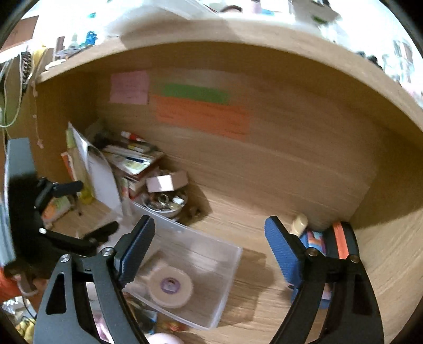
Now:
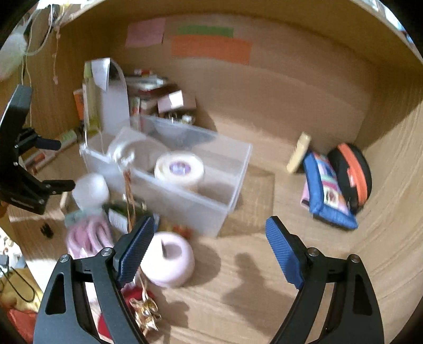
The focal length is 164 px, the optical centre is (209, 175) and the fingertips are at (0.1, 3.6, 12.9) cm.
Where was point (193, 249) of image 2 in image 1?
[185, 340]
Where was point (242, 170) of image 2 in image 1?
[231, 277]
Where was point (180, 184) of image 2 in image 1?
[171, 304]
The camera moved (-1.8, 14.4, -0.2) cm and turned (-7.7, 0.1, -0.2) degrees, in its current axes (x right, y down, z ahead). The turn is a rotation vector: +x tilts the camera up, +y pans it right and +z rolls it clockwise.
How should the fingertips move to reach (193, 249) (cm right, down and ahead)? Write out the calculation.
Match in image 1: (185, 340)
Lens distortion: too large to triangulate
Estimated depth ≈ 19.9 cm
Right of the camera ≈ -2.1 cm
Down from the camera ≈ 9.7 cm
Offset = (right, down, depth) - fingertips = (-2.1, 9.7, 19.9) - (0.1, 3.6, 12.9) = (-2.2, 6.1, 7.0) cm
Between the fingers? no
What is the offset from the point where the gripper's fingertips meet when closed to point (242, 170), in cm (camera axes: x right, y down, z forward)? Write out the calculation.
Match in image 1: (231, 277)
Lens distortion: too large to triangulate
Estimated depth ≈ 22.2 cm
Right of the camera = (x - centre x) · depth / focal length = (242 - 209) · 22.2 / 164 = 4.5 cm
Down from the camera = (y - centre y) · depth / focal length = (170 - 175) · 22.2 / 164 = -0.7 cm
Offset = (right, down, depth) - fingertips = (4.5, -0.7, 22.2) - (0.1, 3.6, 12.9) = (4.4, -4.3, 9.3) cm
Between the fingers? no
